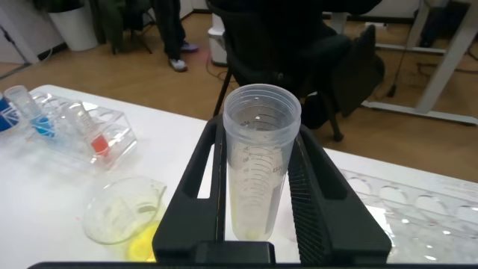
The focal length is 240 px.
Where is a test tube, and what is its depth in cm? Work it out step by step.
Location: (78, 116)
Endpoints: (69, 104), (107, 156)
Apparent size = √((107 - 69)² + (156 - 104)²) = 64 px
Actual size ≈ 10.7 cm
Depth = focal length × actual size / apparent size = 240 × 10.7 / 64 = 40.1 cm
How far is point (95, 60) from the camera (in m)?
2.481
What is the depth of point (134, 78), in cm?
214.3
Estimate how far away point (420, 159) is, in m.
1.243
